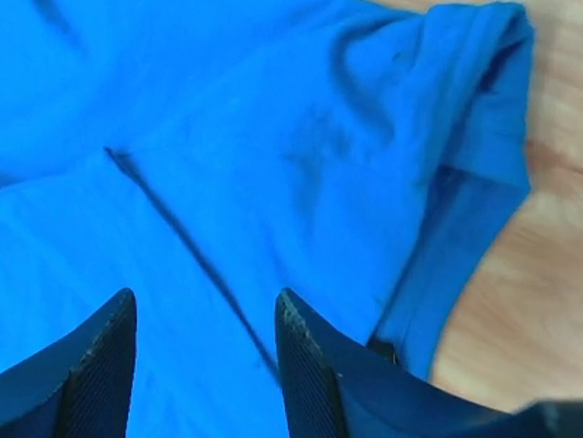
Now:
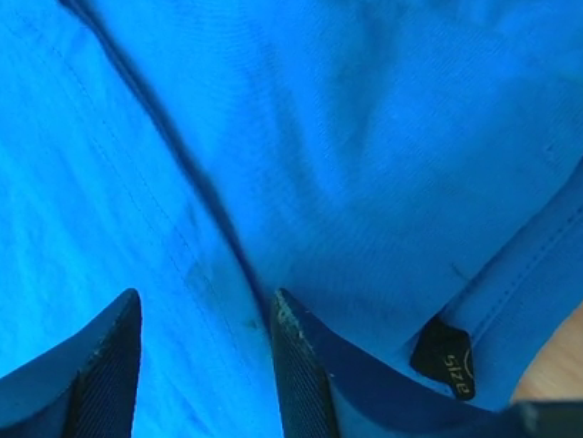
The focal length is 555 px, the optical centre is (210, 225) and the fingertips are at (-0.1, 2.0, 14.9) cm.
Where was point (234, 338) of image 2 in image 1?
[243, 377]
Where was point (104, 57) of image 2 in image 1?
[147, 198]
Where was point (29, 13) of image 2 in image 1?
[97, 175]
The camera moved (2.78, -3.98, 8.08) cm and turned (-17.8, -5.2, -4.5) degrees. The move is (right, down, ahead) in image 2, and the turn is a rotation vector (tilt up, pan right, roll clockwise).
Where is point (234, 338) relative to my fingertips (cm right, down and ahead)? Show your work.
Same point in image 1: (243, 377)
Lens distortion: small
Without the rotation = (243, 377) rotated by (17.8, 5.2, 4.5) degrees = (287, 206)
Disparity in y = 206 - 338 = -132 px
Pixels from centre = 206 - 225 = -19 px
Depth = (focal length × move down - pixels from centre × move ahead) / disparity = (555 × (-3.98) - (-19) × 8.08) / (-132) = (-2208.9 - (-153.52)) / (-132) = -2055.38 / (-132) = 15.6 cm
Right of the camera = (x - centre x) × depth / focal length = (234 - 210) × 15.6 / 555 = 0.7 cm
Down from the camera = (y - centre y) × depth / focal length = (338 - 225) × 15.6 / 555 = 3.2 cm
Offset = (right, down, depth) - fingertips = (0.7, 3.2, 15.6) - (-0.1, 2.0, 14.9) = (0.8, 1.2, 0.7) cm
Between the fingers? maybe
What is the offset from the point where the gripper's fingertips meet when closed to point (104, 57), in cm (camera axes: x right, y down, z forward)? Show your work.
Same point in image 1: (147, 198)
Lens distortion: small
Without the rotation = (147, 198) rotated by (17.8, 5.2, 4.5) degrees = (205, 14)
Disparity in x = 205 - 104 = 101 px
Pixels from centre = 205 - 210 = -5 px
Depth = (focal length × move right - pixels from centre × move ahead) / disparity = (555 × 2.78 - (-5) × 8.08) / 101 = (1542.9 - (-40.4)) / 101 = 1583.3 / 101 = 15.7 cm
Right of the camera = (x - centre x) × depth / focal length = (104 - 210) × 15.7 / 555 = -3.0 cm
Down from the camera = (y - centre y) × depth / focal length = (57 - 225) × 15.7 / 555 = -4.8 cm
Offset = (right, down, depth) - fingertips = (-3.0, -4.8, 15.7) - (-0.1, 2.0, 14.9) = (-2.9, -6.8, 0.8) cm
Between the fingers? no
